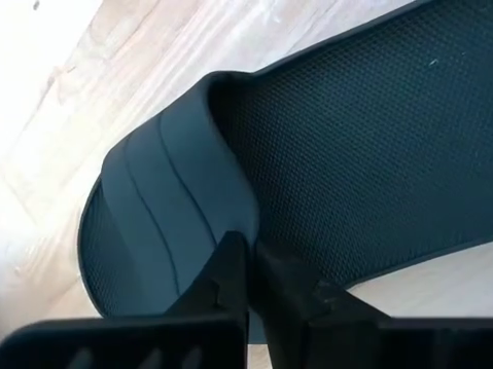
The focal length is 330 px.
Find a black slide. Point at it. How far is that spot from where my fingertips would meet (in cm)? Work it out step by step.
Where the fingertips would meet: pixel (251, 245), depth ≈ 11.0 cm
Black slide: pixel (358, 153), depth ≈ 12.5 cm
Ahead = object depth - fingertip depth = 12.5 - 11.0 = 1.5 cm
Right of the fingertips ≈ 4.2 cm
Down from the fingertips ≈ -3.2 cm
Distance = √(ahead² + right² + down²) = √(1.5² + 4.2² + (-3.2)²) = 5.5 cm
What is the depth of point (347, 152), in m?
0.126
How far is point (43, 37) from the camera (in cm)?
19.3
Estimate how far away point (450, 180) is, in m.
0.120
